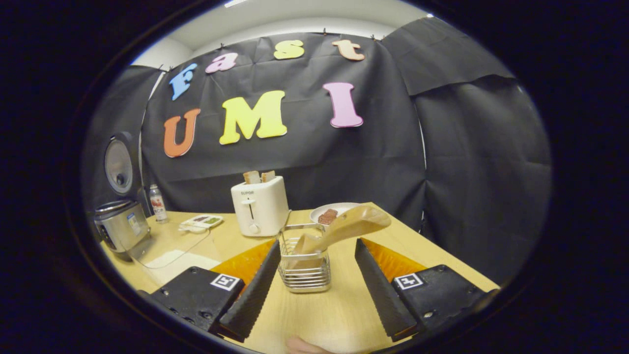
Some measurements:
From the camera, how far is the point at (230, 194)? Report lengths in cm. 70.2
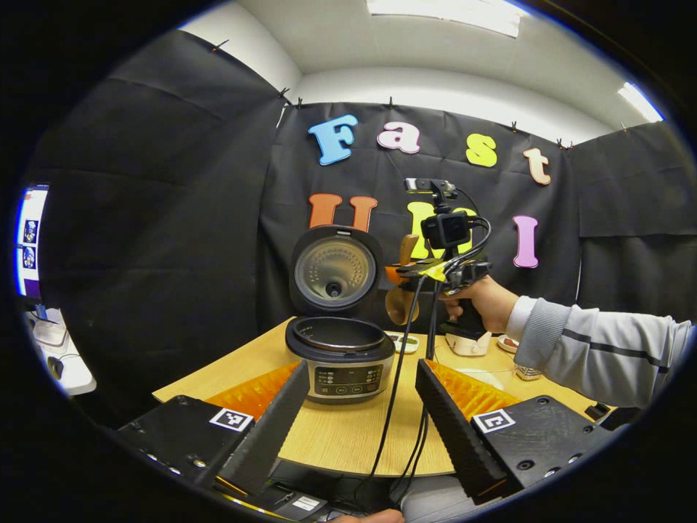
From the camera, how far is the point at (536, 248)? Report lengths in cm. 80.3
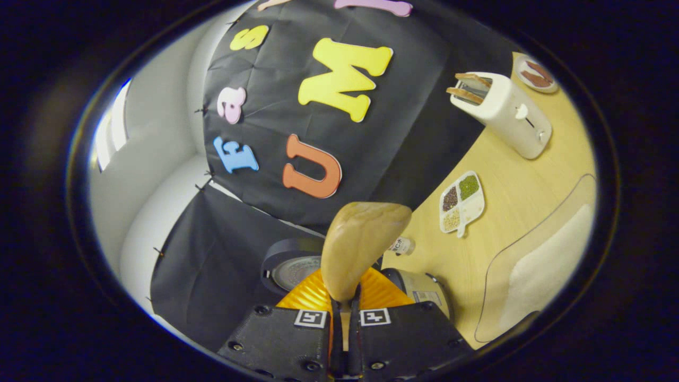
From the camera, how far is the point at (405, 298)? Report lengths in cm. 8.0
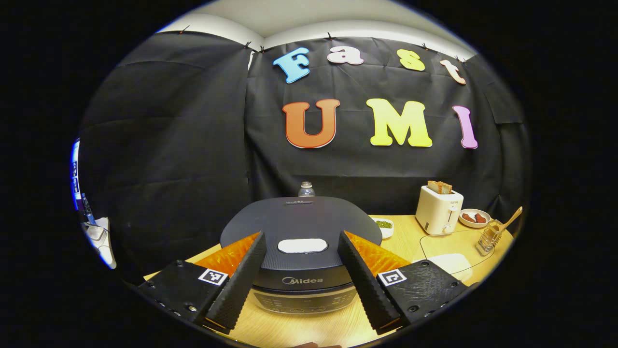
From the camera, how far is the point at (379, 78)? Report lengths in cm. 60.7
